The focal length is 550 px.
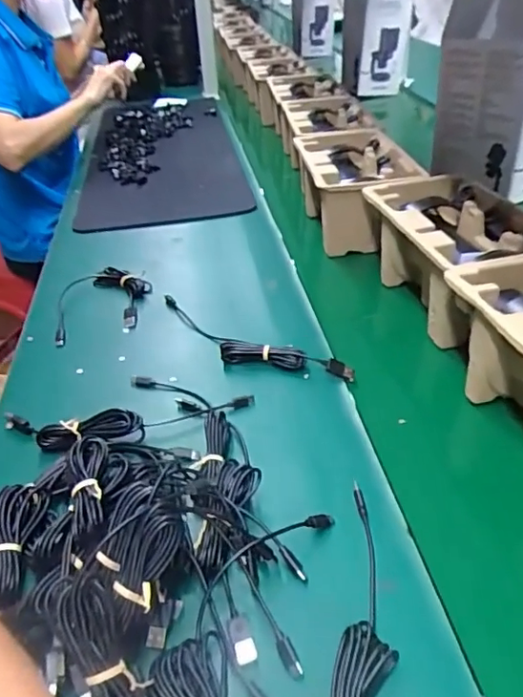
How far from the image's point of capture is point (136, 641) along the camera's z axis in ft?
1.18

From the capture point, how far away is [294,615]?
0.39 meters

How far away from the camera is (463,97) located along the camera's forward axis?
0.86m

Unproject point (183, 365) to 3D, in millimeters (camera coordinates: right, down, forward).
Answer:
(-84, 18, 596)

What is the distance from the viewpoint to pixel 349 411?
526 mm

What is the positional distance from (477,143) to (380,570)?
2.331 ft

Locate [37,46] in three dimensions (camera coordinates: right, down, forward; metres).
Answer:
(-0.450, -0.607, 1.115)

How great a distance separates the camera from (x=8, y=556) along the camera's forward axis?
39.1 centimetres

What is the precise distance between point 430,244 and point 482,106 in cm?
41.4

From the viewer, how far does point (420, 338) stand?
26.62 inches

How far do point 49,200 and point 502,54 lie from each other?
0.90 meters

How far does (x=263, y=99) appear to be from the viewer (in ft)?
4.34

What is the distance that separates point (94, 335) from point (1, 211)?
715mm

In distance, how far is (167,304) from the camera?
2.284ft

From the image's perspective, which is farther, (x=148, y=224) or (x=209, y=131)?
(x=209, y=131)

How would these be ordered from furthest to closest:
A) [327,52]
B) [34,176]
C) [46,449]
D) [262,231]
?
[327,52] → [34,176] → [262,231] → [46,449]

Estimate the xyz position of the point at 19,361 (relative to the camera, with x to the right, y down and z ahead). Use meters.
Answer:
(-0.264, 0.014, 0.605)

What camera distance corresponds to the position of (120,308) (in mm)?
693

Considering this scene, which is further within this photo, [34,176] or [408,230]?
[34,176]

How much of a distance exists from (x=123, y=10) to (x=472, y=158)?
1.13 meters

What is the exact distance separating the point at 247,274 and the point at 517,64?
0.49 meters

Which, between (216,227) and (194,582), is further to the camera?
(216,227)

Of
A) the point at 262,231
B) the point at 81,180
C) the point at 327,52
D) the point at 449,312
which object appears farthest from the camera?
the point at 327,52
